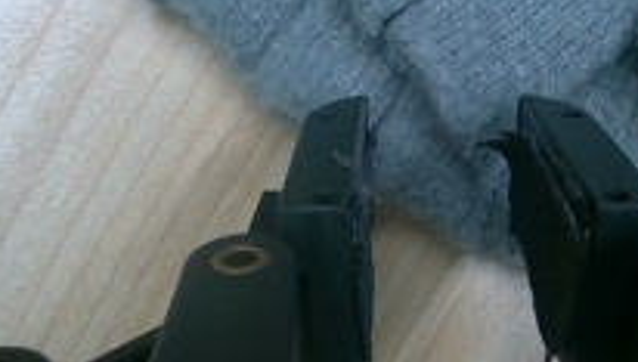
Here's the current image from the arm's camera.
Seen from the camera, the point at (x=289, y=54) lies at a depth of 11.1 centimeters.
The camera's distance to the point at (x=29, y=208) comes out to 11.3 centimeters.
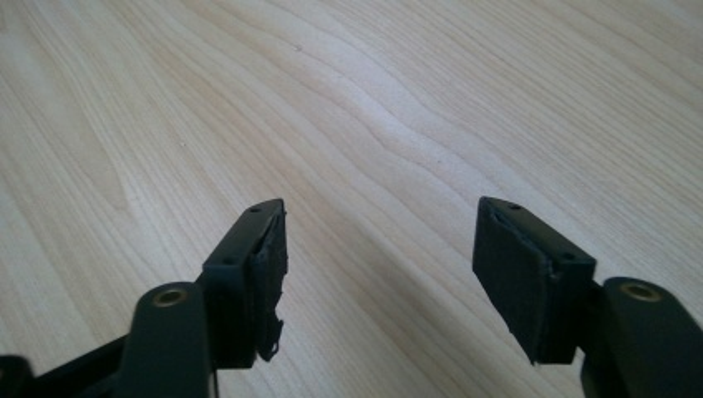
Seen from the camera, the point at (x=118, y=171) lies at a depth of 16.9 centimeters.
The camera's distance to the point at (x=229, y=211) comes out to 15.9 centimeters.
